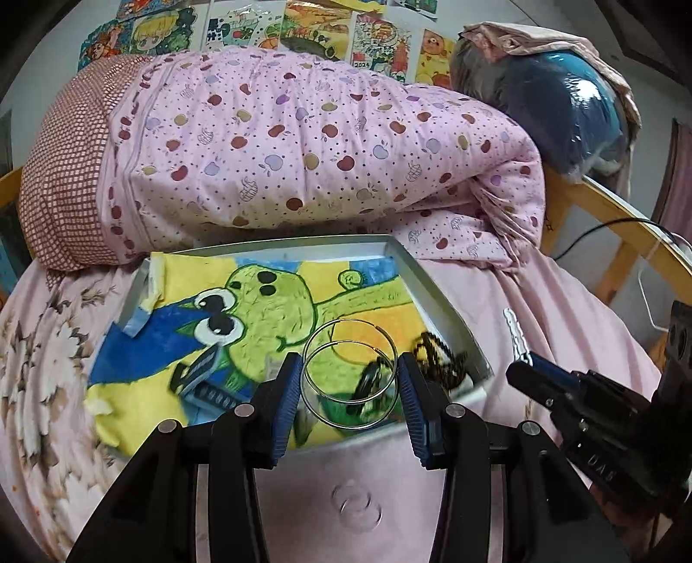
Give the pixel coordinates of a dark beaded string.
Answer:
(437,351)

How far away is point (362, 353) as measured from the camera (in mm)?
260

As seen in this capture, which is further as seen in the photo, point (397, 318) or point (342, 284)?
point (342, 284)

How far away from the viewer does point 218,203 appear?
257 mm

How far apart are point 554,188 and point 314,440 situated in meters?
0.607

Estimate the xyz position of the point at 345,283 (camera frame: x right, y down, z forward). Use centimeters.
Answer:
(-0.3, -1.0, 33.6)

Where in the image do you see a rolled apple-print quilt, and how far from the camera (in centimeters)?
[302,143], 26.3 centimeters

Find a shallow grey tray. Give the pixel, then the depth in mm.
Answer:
[437,298], 302 mm

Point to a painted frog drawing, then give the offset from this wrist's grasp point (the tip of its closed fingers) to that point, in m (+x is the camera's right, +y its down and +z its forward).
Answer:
(268, 298), offset (-0.090, -0.027, 0.167)

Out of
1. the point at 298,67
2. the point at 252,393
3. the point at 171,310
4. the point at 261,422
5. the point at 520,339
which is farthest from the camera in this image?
the point at 298,67

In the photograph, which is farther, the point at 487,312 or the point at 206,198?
the point at 487,312

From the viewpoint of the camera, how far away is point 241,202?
0.867 feet

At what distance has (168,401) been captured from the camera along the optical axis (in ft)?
0.598

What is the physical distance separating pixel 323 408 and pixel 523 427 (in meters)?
0.176

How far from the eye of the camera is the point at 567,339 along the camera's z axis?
0.286 m

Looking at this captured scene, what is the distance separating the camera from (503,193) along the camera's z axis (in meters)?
0.348

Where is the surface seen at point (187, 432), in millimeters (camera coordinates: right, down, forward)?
(-52, 46, 66)

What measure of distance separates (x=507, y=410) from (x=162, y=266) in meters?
0.417

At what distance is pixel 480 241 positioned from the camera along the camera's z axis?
39.8 centimetres

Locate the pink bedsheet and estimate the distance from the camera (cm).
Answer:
(540, 312), 30.5 cm

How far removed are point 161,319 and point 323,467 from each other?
23.1 cm

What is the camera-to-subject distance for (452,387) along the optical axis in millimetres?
198
